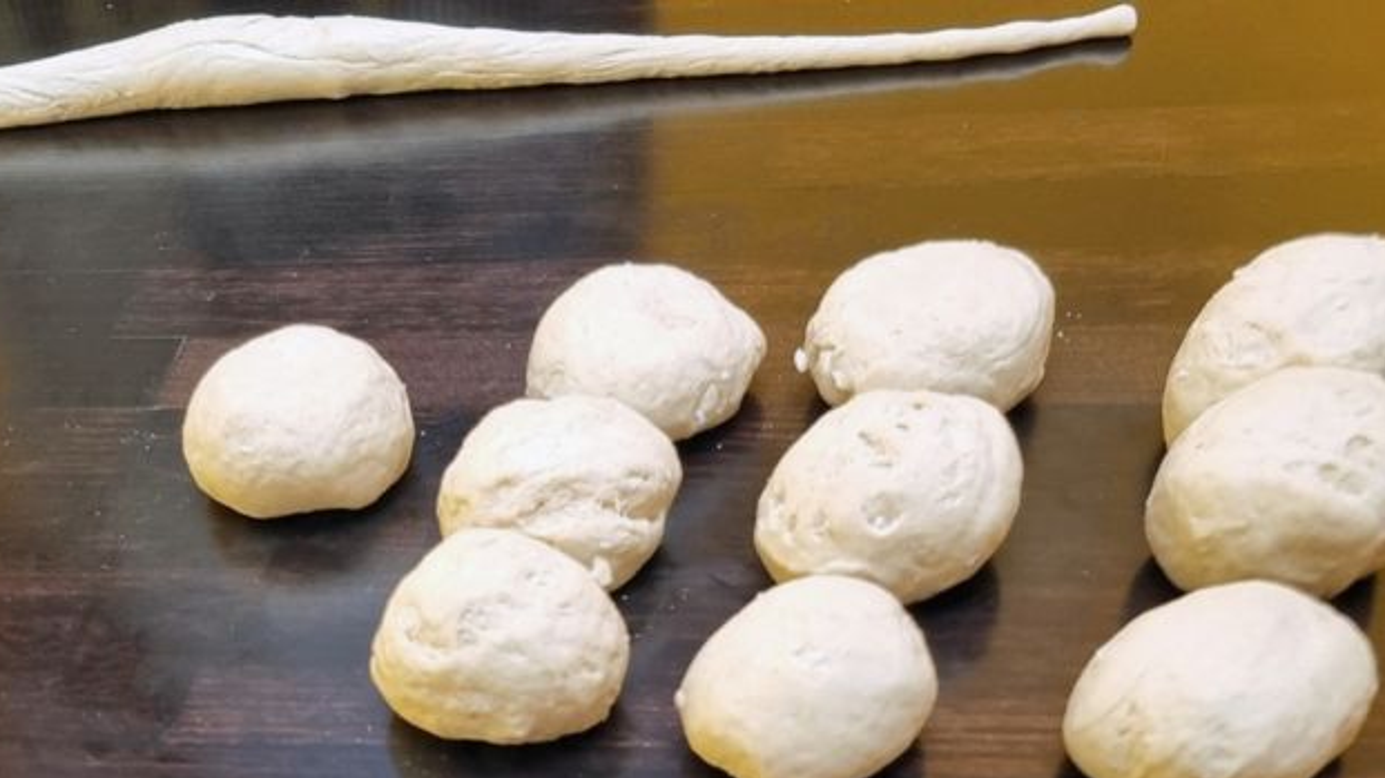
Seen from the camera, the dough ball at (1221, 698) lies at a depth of 680 millimeters.
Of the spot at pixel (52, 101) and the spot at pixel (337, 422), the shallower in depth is the spot at pixel (337, 422).
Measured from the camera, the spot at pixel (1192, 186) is 907 millimeters away.
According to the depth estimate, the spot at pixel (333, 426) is 802 millimeters from the camera.
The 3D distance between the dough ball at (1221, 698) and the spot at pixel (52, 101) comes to 508 millimeters.
